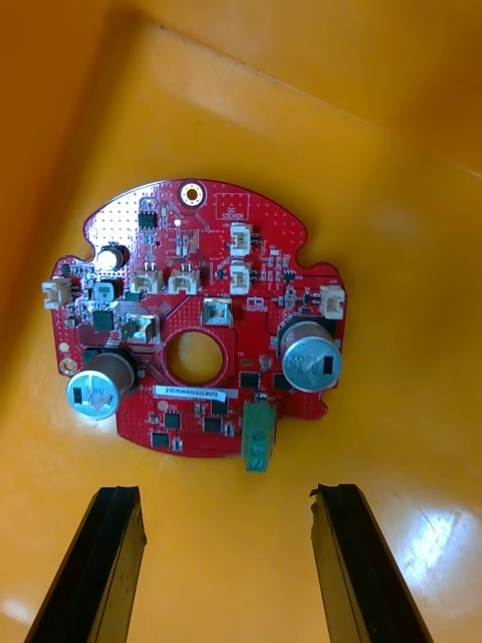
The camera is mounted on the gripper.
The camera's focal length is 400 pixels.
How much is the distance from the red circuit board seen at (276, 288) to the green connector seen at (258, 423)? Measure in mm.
As the crow flies, the red circuit board seen at (276, 288) to the green connector seen at (258, 423) is 41 millimeters.

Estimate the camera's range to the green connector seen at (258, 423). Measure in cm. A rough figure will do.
The distance between the lens and the green connector seen at (258, 423) is 12 centimeters.

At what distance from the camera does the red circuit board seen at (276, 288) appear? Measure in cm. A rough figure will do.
The red circuit board seen at (276, 288) lies at roughly 12 centimeters from the camera.

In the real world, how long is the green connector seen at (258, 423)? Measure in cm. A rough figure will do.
The estimate for the length of the green connector seen at (258, 423) is 2 centimeters.

